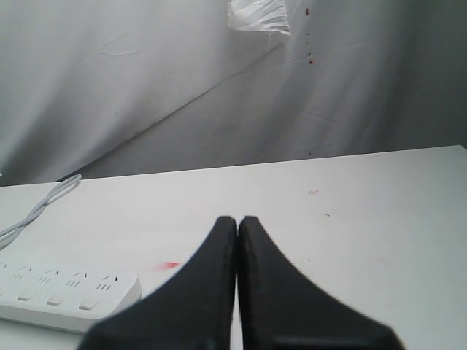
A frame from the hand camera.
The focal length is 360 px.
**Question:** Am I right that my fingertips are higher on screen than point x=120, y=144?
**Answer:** No

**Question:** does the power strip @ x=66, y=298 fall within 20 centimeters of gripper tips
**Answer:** No

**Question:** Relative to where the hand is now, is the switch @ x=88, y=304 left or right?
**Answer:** left

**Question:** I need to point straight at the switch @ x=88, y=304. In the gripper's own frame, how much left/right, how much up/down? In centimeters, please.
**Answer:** left 14.7 and down 19.5

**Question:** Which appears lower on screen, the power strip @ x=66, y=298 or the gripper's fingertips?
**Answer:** The power strip @ x=66, y=298

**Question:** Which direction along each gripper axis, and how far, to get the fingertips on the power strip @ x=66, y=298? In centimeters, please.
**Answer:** left 17.7, down 20.0 and forward 21.2

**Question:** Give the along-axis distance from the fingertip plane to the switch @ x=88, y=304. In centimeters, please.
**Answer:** 19.8

